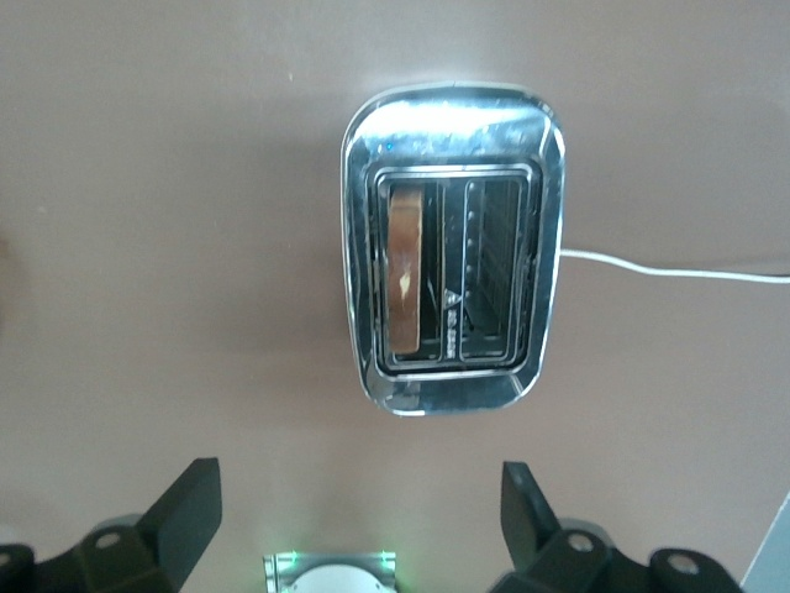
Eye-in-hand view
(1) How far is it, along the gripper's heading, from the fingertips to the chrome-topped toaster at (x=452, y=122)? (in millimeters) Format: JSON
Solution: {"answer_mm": 157}
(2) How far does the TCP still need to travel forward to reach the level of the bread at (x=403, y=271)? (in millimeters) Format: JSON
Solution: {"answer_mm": 183}
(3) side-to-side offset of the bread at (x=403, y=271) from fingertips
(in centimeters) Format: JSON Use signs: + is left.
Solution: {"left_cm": -1.6}
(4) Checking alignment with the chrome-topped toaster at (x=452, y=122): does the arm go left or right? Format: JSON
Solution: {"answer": "right"}
